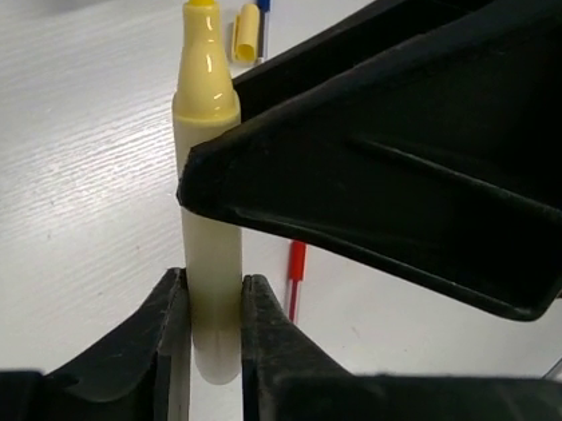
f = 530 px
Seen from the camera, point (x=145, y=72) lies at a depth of 14.6in.
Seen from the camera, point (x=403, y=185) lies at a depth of 4.2in.
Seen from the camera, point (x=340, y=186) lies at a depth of 4.2in.
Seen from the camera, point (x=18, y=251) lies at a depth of 11.9in.
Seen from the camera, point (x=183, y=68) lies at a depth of 4.1in.
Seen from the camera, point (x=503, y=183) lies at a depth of 4.2in.
